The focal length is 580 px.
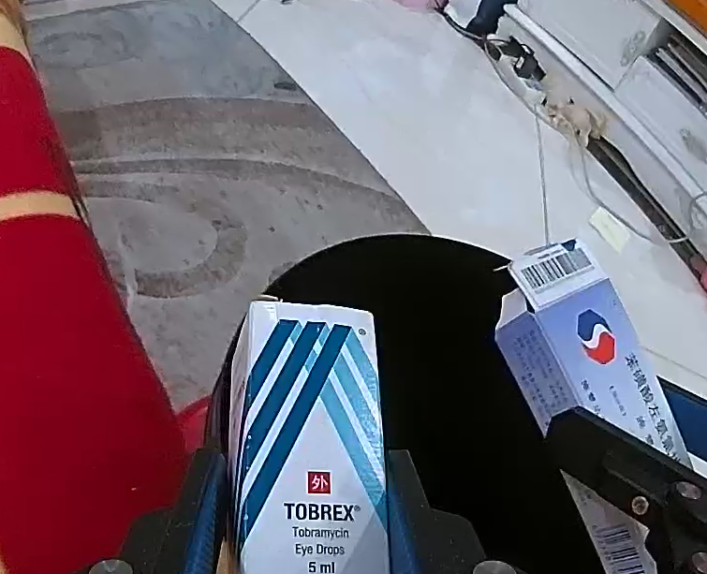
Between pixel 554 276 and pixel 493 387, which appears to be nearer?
pixel 554 276

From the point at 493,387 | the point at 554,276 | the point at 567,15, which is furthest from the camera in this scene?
the point at 567,15

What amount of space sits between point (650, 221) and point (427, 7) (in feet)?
3.050

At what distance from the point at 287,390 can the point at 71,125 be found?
96.4 centimetres

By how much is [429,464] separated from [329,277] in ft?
0.408

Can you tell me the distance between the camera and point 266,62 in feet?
3.907

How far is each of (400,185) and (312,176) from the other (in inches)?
6.68

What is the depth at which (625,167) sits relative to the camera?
1.392m

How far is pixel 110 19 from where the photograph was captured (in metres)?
1.142

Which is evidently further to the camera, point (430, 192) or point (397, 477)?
point (430, 192)

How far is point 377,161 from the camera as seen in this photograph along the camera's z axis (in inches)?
42.66

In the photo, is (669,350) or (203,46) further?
(203,46)

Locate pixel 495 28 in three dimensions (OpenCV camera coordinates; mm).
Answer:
(448, -796, 1622)

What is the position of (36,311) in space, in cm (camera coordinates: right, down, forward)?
(-10.2, 0.7, 16.7)

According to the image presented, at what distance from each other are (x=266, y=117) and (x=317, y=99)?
0.476ft

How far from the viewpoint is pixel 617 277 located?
3.728 ft

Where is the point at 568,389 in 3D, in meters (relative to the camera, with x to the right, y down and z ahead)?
(0.062, 0.028, 0.156)

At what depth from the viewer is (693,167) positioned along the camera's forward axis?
125.2cm

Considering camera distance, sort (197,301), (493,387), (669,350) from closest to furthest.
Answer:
1. (493,387)
2. (197,301)
3. (669,350)

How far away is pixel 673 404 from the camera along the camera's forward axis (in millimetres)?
173

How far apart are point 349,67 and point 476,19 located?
597mm

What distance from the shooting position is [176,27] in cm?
119.0

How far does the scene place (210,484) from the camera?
0.097 m
